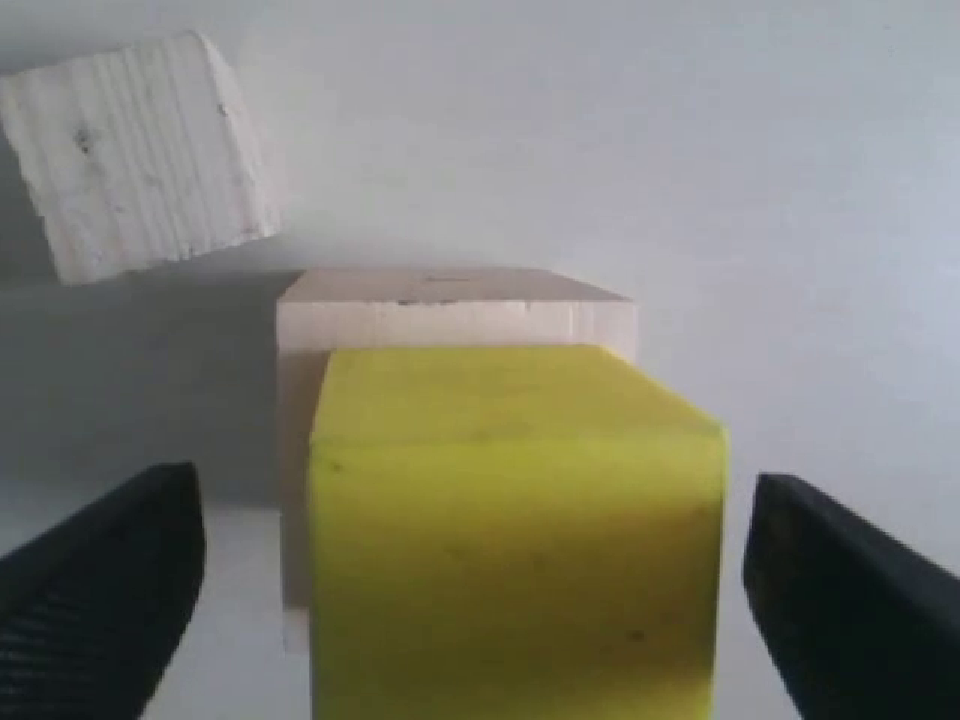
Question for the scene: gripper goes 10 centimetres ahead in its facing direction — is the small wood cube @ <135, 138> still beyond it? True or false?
false

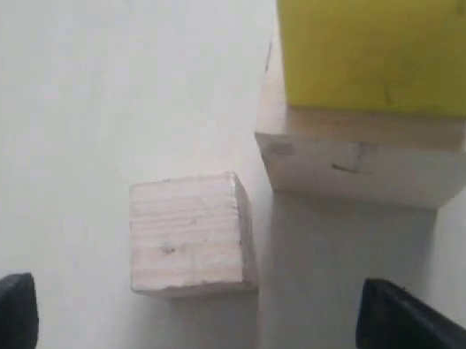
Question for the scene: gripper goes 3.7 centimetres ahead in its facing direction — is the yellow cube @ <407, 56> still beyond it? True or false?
false

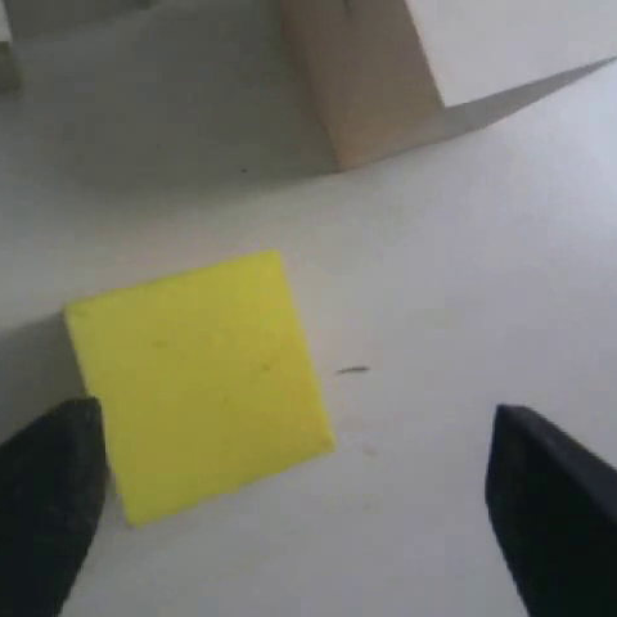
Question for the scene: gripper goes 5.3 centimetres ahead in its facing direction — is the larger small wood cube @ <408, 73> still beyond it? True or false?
true

